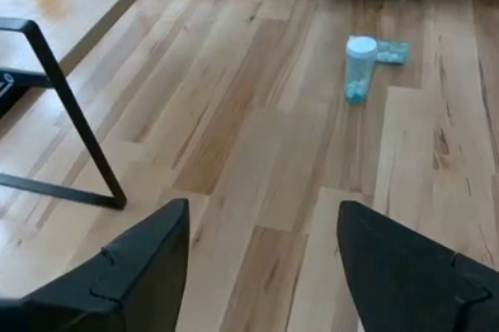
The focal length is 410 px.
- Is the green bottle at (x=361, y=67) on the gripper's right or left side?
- Right!
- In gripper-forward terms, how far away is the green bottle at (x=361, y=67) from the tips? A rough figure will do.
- I'd say 29 centimetres.
